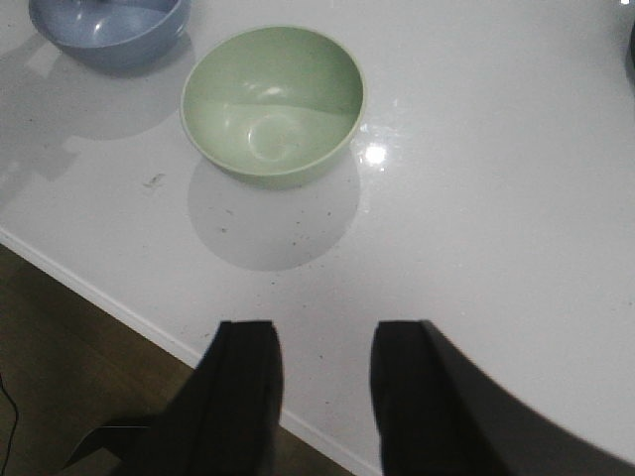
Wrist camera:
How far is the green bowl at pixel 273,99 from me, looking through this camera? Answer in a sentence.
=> From where the picture was taken, the green bowl at pixel 273,99 is about 40.6 centimeters away.
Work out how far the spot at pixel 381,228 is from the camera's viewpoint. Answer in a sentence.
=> Along the camera's viewing axis, the spot at pixel 381,228 is 36.9 centimeters out.
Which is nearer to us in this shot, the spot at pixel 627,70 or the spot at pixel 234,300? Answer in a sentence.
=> Between the spot at pixel 627,70 and the spot at pixel 234,300, the lens is nearest to the spot at pixel 234,300.
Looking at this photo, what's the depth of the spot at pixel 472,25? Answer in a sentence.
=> In this image, the depth of the spot at pixel 472,25 is roughly 45.2 centimeters.
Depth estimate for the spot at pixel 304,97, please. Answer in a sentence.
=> The picture puts the spot at pixel 304,97 at a depth of 40.2 centimeters.
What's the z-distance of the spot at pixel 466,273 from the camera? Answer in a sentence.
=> The scene depth at the spot at pixel 466,273 is 35.1 centimeters.
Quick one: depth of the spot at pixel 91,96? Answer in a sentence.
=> The camera sees the spot at pixel 91,96 at a depth of 43.7 centimeters.
